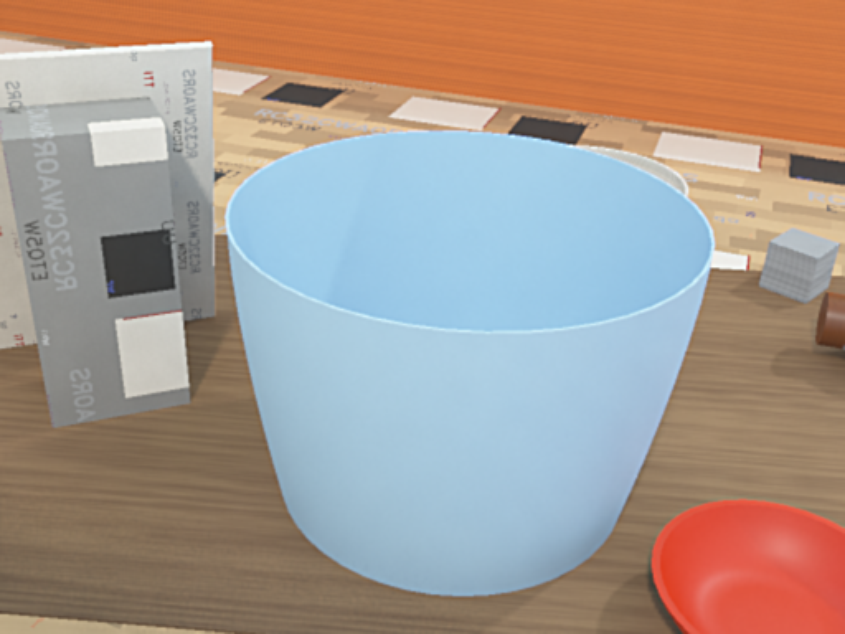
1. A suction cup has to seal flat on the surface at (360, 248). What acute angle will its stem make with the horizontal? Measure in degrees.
7 degrees
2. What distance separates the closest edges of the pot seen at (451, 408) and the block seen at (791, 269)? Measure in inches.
7.7 inches
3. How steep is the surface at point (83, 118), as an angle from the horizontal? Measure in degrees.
0 degrees
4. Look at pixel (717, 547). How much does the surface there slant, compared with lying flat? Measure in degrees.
45 degrees
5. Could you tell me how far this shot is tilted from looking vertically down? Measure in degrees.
60 degrees
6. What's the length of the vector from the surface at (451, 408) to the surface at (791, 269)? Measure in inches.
14.3 inches
